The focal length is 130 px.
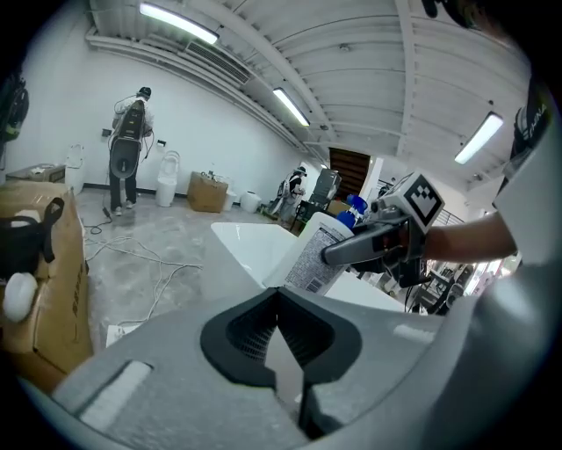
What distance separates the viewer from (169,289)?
792 mm

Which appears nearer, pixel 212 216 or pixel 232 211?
pixel 212 216

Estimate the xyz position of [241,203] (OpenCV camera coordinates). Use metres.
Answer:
(-1.198, -0.611, 3.997)

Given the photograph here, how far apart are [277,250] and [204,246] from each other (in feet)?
3.107

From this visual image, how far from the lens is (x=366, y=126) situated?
6.953ft

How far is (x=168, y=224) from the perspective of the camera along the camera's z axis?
1558 mm

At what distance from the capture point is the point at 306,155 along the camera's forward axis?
546.5cm

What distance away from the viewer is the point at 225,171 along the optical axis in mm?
3301

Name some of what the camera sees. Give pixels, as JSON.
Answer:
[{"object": "bottle", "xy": [316, 258]}]

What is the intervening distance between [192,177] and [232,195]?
1025 mm

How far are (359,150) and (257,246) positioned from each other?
375.3 centimetres

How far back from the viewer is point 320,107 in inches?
90.06

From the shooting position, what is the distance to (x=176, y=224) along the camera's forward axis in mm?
1652

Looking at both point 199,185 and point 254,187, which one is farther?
point 254,187

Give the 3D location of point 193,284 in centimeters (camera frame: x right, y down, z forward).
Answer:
(-73.6, 52.5, 96.0)

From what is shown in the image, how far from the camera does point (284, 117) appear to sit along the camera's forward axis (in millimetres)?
3267

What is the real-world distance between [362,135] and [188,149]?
424.4 cm

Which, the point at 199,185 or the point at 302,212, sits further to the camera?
the point at 302,212
